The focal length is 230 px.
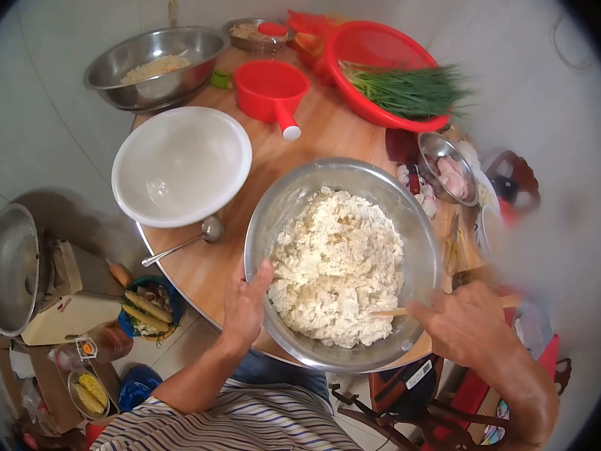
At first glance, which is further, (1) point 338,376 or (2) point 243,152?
(1) point 338,376

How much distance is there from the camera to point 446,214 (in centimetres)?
62.5

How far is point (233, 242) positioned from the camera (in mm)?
425

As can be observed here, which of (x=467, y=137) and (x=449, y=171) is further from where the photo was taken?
(x=467, y=137)

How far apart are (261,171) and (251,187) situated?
4.7cm

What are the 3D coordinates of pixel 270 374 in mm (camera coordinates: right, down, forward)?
(-66, 344, 452)

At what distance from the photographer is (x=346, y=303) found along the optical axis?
331 mm

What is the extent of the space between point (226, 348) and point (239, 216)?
0.854 ft

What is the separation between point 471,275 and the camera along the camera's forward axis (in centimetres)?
47.8

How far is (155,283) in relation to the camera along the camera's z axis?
2.637 ft

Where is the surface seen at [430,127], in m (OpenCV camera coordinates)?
(0.395, -0.294, 0.571)

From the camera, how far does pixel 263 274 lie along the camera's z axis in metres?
0.298

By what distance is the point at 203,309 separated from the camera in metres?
0.378

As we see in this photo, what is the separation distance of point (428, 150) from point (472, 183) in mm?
200

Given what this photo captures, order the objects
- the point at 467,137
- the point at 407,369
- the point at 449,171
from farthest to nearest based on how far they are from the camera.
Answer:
the point at 467,137, the point at 407,369, the point at 449,171

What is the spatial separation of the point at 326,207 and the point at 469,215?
0.627 metres

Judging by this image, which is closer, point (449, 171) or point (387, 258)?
point (387, 258)

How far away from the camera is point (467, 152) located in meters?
0.757

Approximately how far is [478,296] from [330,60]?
61.8 cm

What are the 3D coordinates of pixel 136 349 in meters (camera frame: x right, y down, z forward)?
(-0.794, 0.609, 0.795)

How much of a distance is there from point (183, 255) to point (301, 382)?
40.6cm

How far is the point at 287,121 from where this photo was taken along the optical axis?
0.428 meters

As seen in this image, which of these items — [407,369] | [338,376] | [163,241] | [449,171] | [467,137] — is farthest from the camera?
[338,376]
